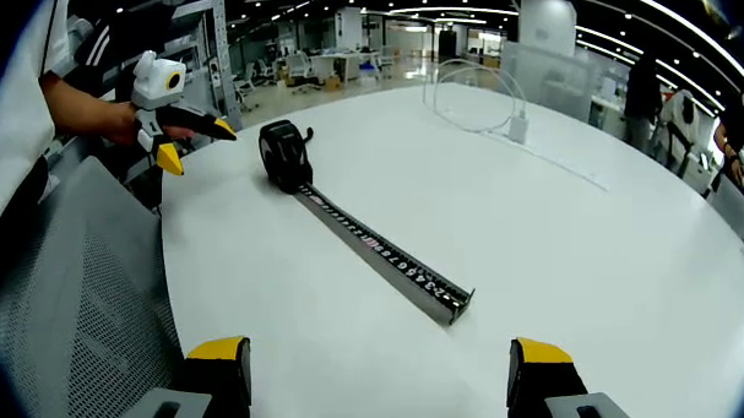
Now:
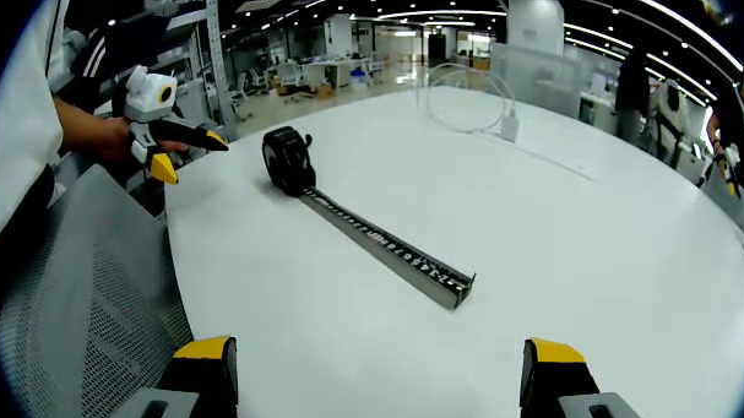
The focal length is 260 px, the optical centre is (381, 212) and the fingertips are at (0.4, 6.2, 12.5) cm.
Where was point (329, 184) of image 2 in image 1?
[325, 182]
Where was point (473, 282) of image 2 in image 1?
[471, 298]
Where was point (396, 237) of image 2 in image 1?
[392, 243]
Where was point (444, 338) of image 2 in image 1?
[438, 352]
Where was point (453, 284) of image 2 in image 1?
[449, 299]
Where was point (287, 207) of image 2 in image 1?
[282, 204]
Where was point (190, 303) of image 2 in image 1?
[178, 302]
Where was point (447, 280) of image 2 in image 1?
[444, 294]
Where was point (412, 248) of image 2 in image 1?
[408, 256]
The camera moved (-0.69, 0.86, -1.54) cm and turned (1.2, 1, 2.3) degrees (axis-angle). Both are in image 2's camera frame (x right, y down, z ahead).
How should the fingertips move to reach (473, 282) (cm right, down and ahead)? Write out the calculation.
In image 1: (471, 298)
Lens distortion: small
With the camera's turn undone = (471, 298) rotated by (-1.2, -1, -2.3) degrees = (470, 300)
Shift in y = 300 − 282 = 18 px
Pixels from centre = 300 − 212 = 88 px
Depth = (focal length × move down − pixels from centre × move ahead) / shift = (260 × 0.86 − 88 × (-1.54)) / 18 = (223.6 − (-135.52)) / 18 = 359.12 / 18 = 20.0 cm
Right of the camera ≈ 7.6 cm
Down from the camera ≈ 5.8 cm
From the fingertips = (right, down, depth) − fingertips = (7.6, 5.8, 20.0) − (0.4, 6.2, 12.5) = (7.2, -0.4, 7.5) cm
If I closed now, would that point be between the fingertips? no
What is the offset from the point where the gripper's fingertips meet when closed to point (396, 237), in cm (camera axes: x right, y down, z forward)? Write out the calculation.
In image 1: (392, 243)
Lens distortion: small
With the camera's turn undone = (392, 243) rotated by (-1.2, -1, -2.3) degrees = (389, 248)
Shift in y = 248 − 237 = 11 px
Pixels from centre = 248 − 212 = 36 px
Depth = (focal length × move down − pixels from centre × move ahead) / shift = (260 × 0.86 − 36 × (-1.54)) / 11 = (223.6 − (-55.44)) / 11 = 279.04 / 11 = 25.4 cm
Right of the camera = (x − centre x) × depth / focal length = (396 − 381) × 25.4 / 260 = 1.5 cm
Down from the camera = (y − centre y) × depth / focal length = (237 − 212) × 25.4 / 260 = 2.4 cm
From the fingertips = (right, down, depth) − fingertips = (1.5, 2.4, 25.4) − (0.4, 6.2, 12.5) = (1.1, -3.8, 12.9) cm
If I closed now, would that point be between the fingertips? no
